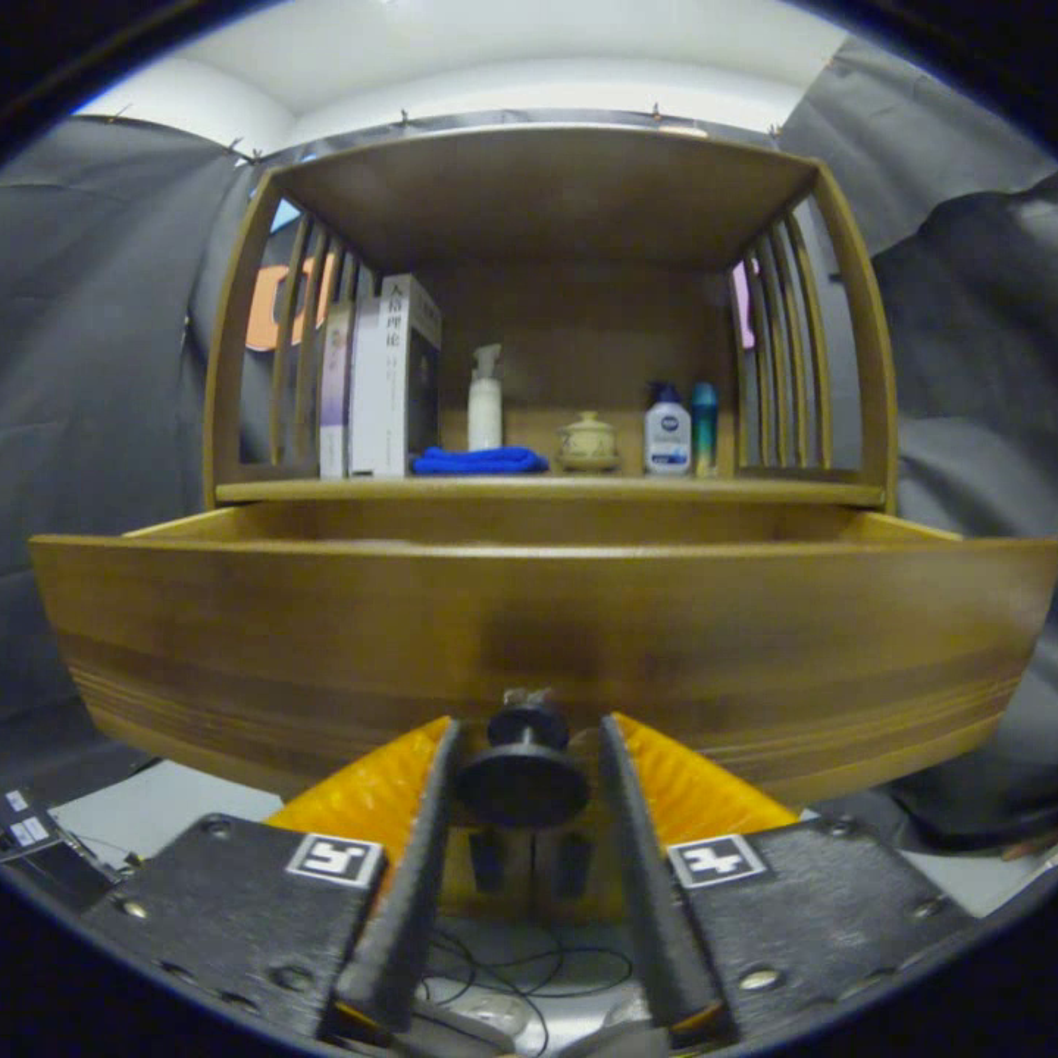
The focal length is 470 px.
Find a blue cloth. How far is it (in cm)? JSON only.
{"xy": [498, 460], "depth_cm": 50.8}
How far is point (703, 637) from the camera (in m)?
0.144
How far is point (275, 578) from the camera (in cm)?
14.1
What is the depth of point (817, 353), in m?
0.366
